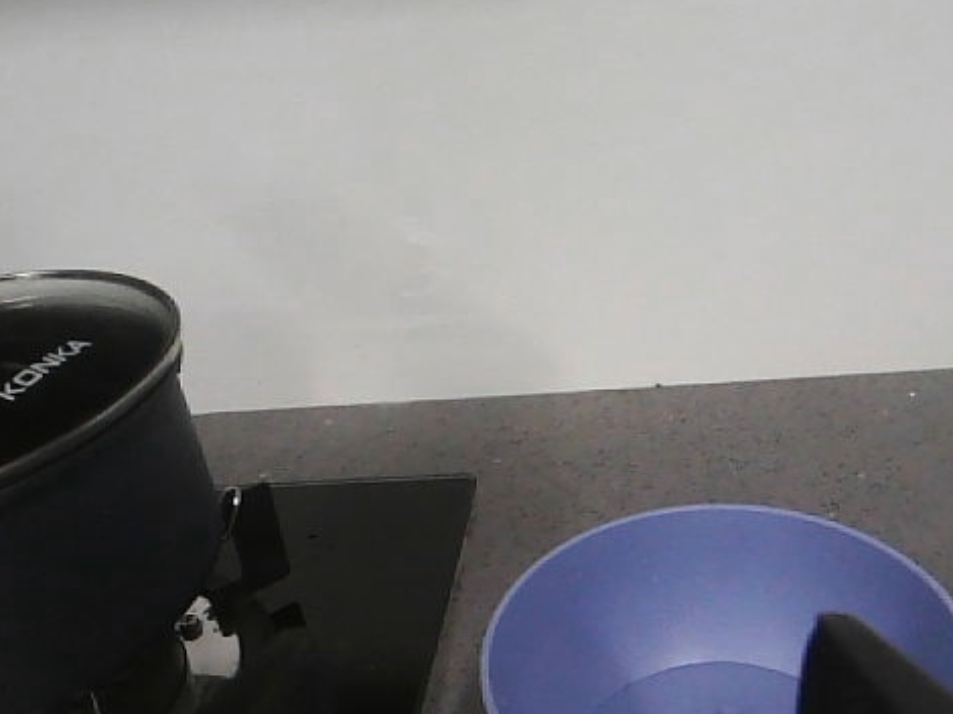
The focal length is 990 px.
Operator: is the pot located at (67,502) farther than 50 centimetres from the gripper fingertips, measured straight-line? Yes or no?
Robot: No
Operator: Does going left move the gripper away from the blue bowl located at (639,656)? Yes or no?
Robot: Yes
Operator: Considering only the vertical axis of the image, is the blue bowl located at (639,656) down or up from the pot located at (67,502)?
Robot: Down
